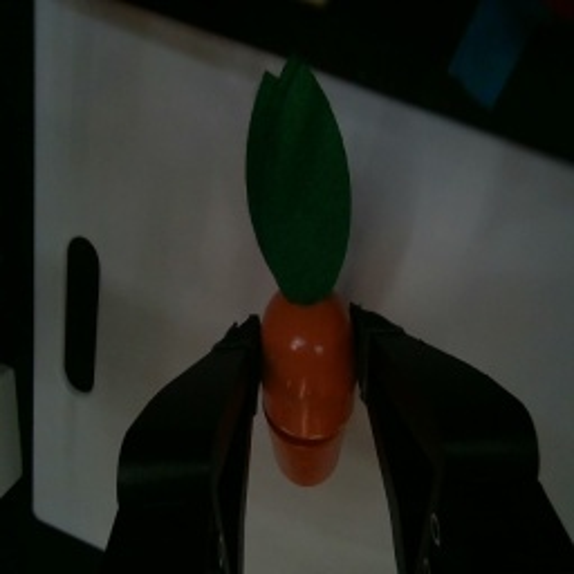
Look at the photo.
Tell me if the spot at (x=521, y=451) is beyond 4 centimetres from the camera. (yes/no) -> Yes
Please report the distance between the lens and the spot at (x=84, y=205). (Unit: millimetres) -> About 216 millimetres
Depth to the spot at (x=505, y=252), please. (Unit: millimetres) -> About 181 millimetres
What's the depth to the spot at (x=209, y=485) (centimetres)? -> About 7.1 centimetres
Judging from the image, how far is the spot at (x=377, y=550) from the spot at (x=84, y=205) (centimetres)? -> About 25.5 centimetres
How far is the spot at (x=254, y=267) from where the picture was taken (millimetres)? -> About 206 millimetres
